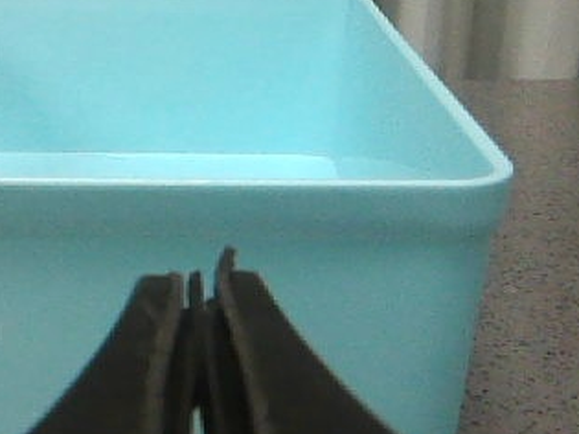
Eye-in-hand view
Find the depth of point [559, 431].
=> About 0.296 metres.
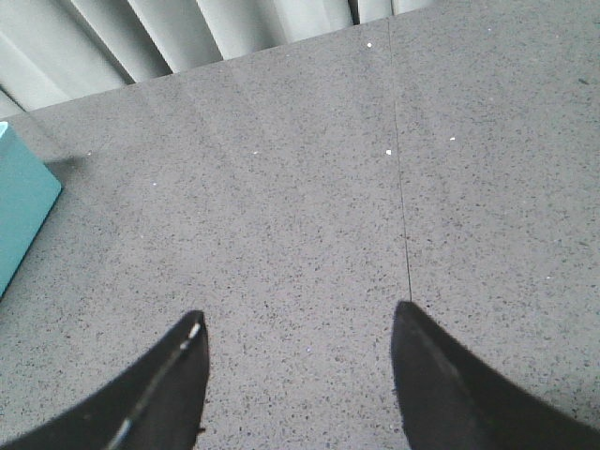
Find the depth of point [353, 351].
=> About 0.340 metres.
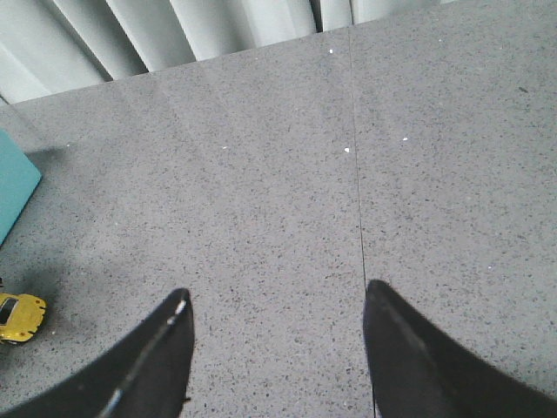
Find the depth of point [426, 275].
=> About 0.343 metres.
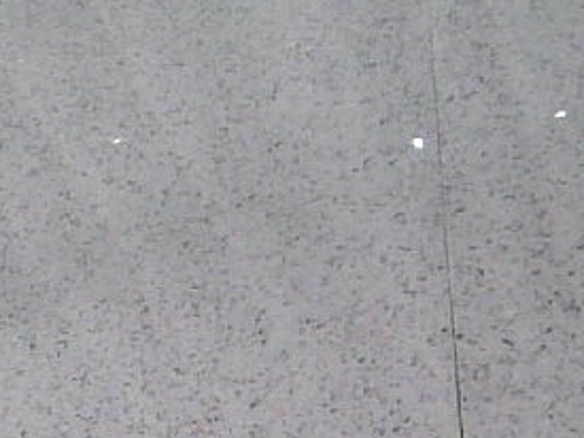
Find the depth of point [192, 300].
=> About 0.433 metres.
